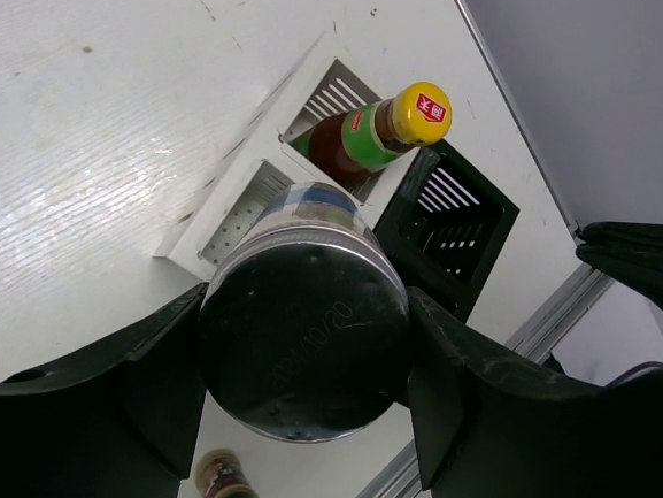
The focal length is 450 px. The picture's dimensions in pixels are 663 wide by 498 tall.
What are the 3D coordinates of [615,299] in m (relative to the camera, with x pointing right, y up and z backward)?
(0.394, -0.070, -0.628)

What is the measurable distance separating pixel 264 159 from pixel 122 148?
15.8 centimetres

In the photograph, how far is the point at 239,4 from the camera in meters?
0.417

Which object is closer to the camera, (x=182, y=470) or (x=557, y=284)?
(x=182, y=470)

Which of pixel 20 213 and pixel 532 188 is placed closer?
pixel 20 213

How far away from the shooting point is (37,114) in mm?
347

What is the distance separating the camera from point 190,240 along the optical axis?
0.884 feet

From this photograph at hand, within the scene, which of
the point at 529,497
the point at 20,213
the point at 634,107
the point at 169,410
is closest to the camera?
the point at 529,497

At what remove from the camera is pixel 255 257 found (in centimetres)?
11.1

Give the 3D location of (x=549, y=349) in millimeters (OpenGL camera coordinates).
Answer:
(275, -126, -569)

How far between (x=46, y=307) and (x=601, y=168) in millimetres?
635

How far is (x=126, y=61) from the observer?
1.231 feet

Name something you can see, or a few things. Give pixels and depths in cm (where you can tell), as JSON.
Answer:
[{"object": "white silver-lidded shaker", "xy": [303, 338], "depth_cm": 11.6}, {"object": "dark yellow-capped sauce bottle", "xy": [374, 137], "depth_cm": 26.4}, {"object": "white rack", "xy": [221, 231]}]

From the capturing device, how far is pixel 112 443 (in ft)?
0.248

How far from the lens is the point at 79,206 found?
35.8 centimetres

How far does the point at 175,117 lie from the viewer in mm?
391

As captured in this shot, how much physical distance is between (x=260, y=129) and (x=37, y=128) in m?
0.195

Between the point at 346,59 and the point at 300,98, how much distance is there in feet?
0.154
